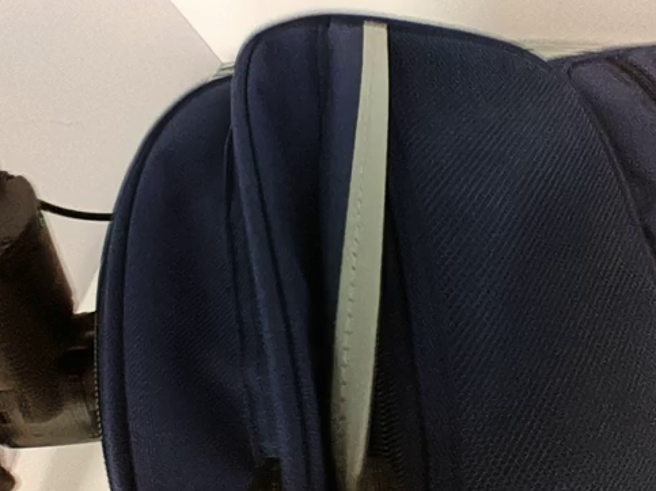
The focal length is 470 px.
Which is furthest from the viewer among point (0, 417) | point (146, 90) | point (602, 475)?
point (146, 90)

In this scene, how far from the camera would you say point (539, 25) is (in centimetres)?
42.7

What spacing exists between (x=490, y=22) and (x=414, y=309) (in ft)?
1.44

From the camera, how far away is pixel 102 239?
0.60 m

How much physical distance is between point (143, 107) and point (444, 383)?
62.7cm

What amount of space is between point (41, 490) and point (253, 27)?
2.250ft

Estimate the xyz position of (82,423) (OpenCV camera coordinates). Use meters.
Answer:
(-0.098, 0.071, 0.161)

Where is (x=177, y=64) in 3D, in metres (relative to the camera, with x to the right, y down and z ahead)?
(-0.233, -0.278, 0.660)

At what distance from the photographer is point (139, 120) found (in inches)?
24.59

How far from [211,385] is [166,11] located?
26.30 inches

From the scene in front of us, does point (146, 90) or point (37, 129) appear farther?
point (146, 90)

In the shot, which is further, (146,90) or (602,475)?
(146,90)

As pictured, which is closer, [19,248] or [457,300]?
[19,248]

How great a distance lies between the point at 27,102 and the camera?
483 mm

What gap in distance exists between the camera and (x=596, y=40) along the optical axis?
1.327 feet

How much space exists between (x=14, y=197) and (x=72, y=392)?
77 millimetres

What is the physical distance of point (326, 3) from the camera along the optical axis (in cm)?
53.0

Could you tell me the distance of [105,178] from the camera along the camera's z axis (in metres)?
0.59

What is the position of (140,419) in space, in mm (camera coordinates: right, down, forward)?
(-52, 48, 117)

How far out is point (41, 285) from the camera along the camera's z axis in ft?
0.43

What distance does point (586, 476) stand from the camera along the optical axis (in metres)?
0.12

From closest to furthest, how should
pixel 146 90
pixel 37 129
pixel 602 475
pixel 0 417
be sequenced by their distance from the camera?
pixel 602 475 → pixel 0 417 → pixel 37 129 → pixel 146 90

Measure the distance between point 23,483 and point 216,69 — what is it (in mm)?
687
